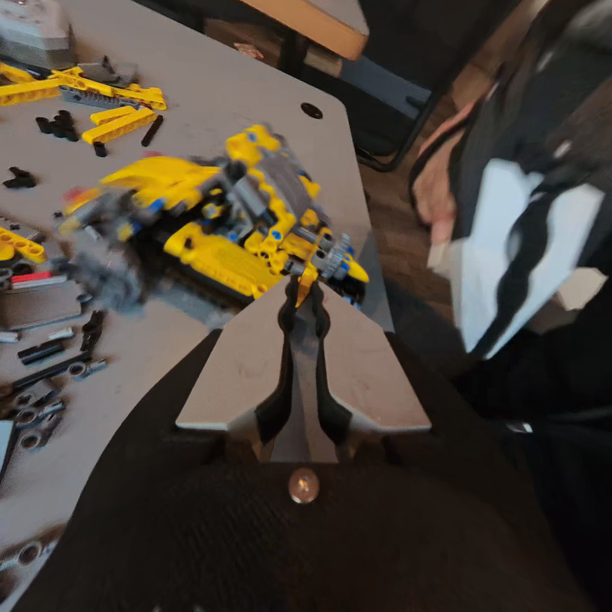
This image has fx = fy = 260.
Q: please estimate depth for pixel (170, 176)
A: about 14.6 cm
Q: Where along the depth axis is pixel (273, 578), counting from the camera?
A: about 3.9 cm
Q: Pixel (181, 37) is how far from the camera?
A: about 32.0 cm
